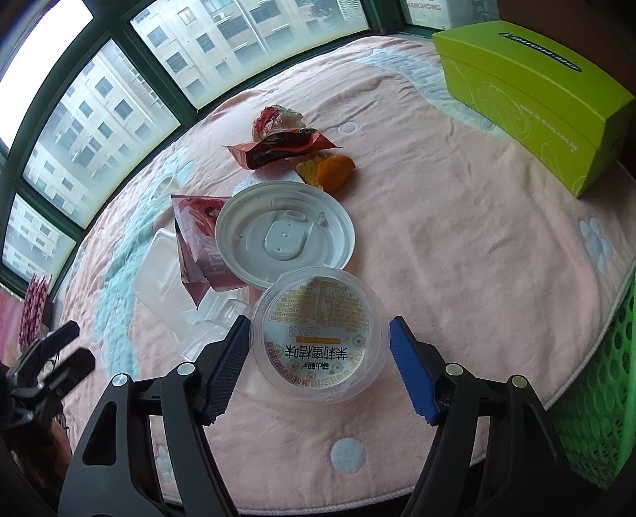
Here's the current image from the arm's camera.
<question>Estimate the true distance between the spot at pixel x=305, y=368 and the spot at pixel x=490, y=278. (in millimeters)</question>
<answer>Approximately 123 mm.</answer>
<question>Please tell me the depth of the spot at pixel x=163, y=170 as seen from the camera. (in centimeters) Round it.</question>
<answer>About 45 cm from the camera.</answer>
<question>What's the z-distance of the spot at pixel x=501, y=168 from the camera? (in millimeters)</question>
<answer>Somewhere near 157 mm.</answer>
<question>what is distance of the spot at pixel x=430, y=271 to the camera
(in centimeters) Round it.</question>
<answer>The camera is 15 cm from the spot at pixel x=430, y=271.</answer>
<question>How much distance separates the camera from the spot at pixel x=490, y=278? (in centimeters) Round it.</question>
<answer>Depth: 13 cm.</answer>
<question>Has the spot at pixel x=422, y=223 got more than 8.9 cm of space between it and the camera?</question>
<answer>Yes</answer>
